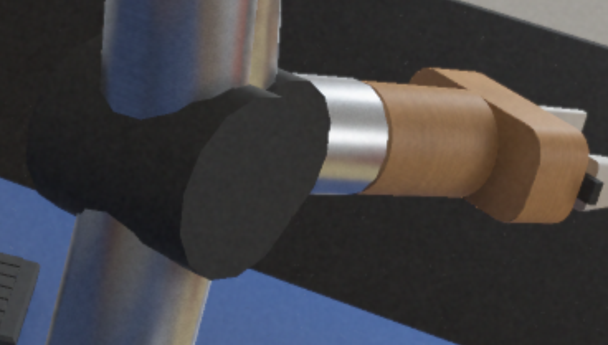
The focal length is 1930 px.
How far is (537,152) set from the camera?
2.624 ft

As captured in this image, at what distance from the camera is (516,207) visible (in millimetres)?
808

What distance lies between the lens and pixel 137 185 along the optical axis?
595 mm

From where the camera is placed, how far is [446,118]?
2.613 ft

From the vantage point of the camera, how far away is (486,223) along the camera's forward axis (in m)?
1.49

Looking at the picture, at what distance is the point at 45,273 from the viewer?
41.45 inches

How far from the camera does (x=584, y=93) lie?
1448mm

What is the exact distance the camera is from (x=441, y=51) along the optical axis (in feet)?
4.87

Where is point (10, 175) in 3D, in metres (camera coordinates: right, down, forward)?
(-0.247, 0.003, 1.631)

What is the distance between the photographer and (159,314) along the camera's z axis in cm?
61.7
